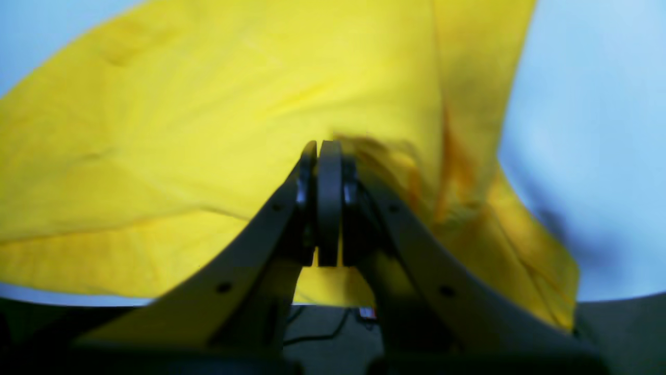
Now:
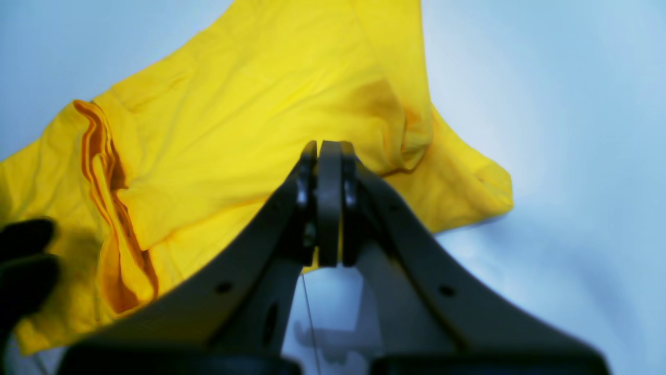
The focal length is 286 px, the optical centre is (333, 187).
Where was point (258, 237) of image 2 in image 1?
on the gripper
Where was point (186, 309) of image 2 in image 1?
on the gripper
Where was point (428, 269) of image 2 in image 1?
on the gripper
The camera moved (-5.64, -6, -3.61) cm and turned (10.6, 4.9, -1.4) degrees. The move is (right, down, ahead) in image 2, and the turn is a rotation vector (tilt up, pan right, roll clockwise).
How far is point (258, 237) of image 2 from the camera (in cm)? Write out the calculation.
Match in image 1: it moves with the camera, so can't triangulate
Depth by eye ~ 7.3 cm
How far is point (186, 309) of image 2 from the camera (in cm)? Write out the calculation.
Match in image 1: it moves with the camera, so can't triangulate
Depth by eye ~ 5.2 cm
